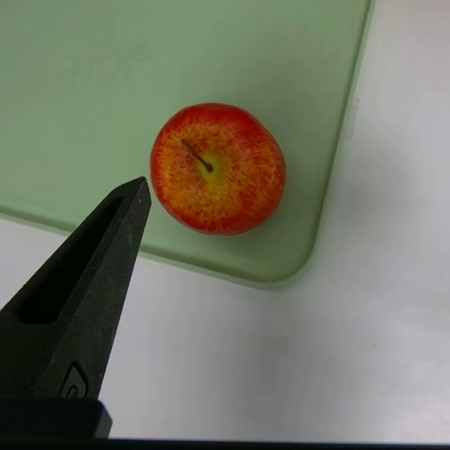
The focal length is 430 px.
In this photo, the way the green tray at (x=57, y=59) must go, left or right, to reach the apple is right.
The vertical direction in the picture that takes the apple to the green tray at (x=57, y=59) is up.
